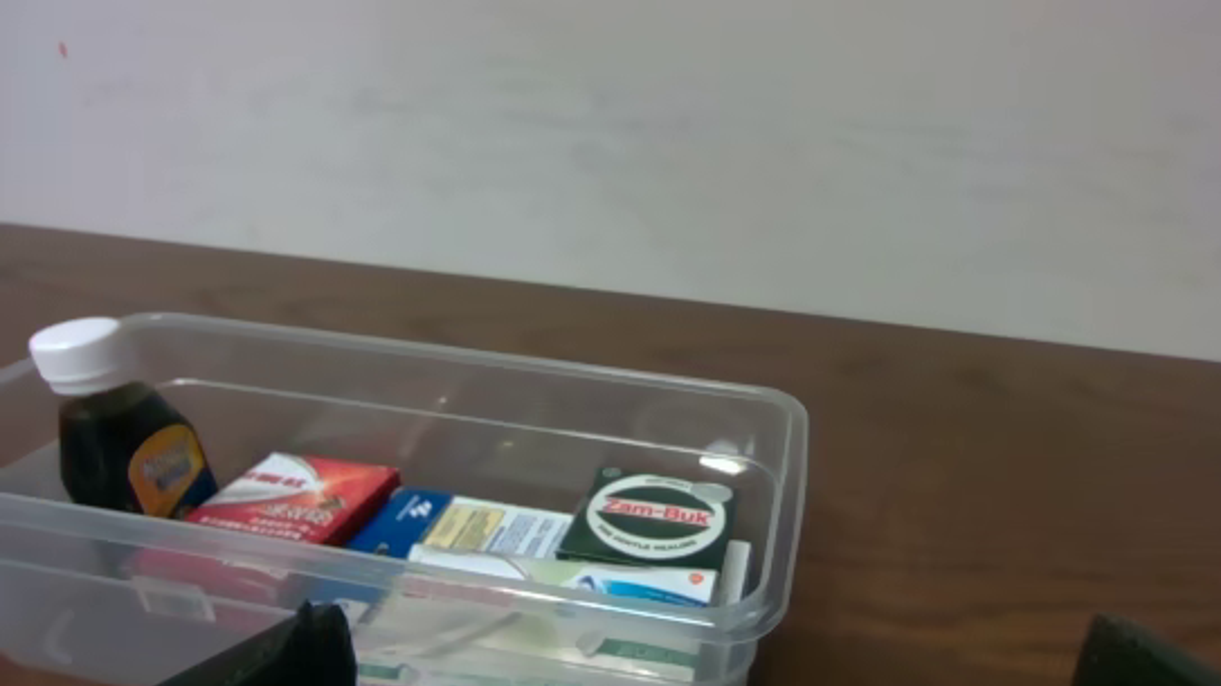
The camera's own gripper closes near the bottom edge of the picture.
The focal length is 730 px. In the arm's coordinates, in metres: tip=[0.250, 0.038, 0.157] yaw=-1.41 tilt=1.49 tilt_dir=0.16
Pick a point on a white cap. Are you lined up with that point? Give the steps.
White cap: pixel (77, 347)
Spot straight below the gripper: below the picture
Gap right in the picture ≈ -0.250 m
Gap up in the picture ≈ 0.191 m
Picture right, in the arm's axes = (cos(yaw), sin(yaw)) = (cos(-1.41), sin(-1.41)) = (0.160, -0.987)
Picture up, in the arm's axes = (-sin(yaw), cos(yaw)) = (0.987, 0.160)
Move = gap right × picture right + gap up × picture up = -0.250 × (0.160, -0.987) + 0.191 × (0.987, 0.160) = (0.149, 0.277) m
Goal = tip + move = (0.250, 0.038) + (0.149, 0.277) = (0.399, 0.315) m
Distance to move = √(0.149² + 0.277²) = 0.315 m
Lined up (within 0.02 m)? 0.315 ≥ 0.02, so no
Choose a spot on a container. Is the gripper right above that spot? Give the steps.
Container: pixel (498, 426)
Spot straight below the gripper: below the picture
Gap right in the picture ≈ -0.102 m
Gap up in the picture ≈ 0.228 m
Picture right, in the arm's axes = (cos(yaw), sin(yaw)) = (cos(-1.41), sin(-1.41)) = (0.160, -0.987)
Picture up, in the arm's axes = (-sin(yaw), cos(yaw)) = (0.987, 0.160)
Move = gap right × picture right + gap up × picture up = -0.102 × (0.160, -0.987) + 0.228 × (0.987, 0.160) = (0.209, 0.137) m
Goal = tip + move = (0.250, 0.038) + (0.209, 0.137) = (0.459, 0.175) m
Distance to move = √(0.209² + 0.137²) = 0.250 m
Lined up (within 0.02 m)? 0.250 ≥ 0.02, so no
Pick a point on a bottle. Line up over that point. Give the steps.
Bottle: pixel (131, 457)
Spot straight below the gripper: below the picture
Gap right in the picture ≈ -0.245 m
Gap up in the picture ≈ 0.188 m
Picture right, in the arm's axes = (cos(yaw), sin(yaw)) = (cos(-1.41), sin(-1.41)) = (0.160, -0.987)
Picture up, in the arm's axes = (-sin(yaw), cos(yaw)) = (0.987, 0.160)
Move = gap right × picture right + gap up × picture up = -0.245 × (0.160, -0.987) + 0.188 × (0.987, 0.160) = (0.146, 0.272) m
Goal = tip + move = (0.250, 0.038) + (0.146, 0.272) = (0.396, 0.310) m
Distance to move = √(0.146² + 0.272²) = 0.309 m
Lined up to begin with (within 0.02 m)? 0.309 ≥ 0.02, so no
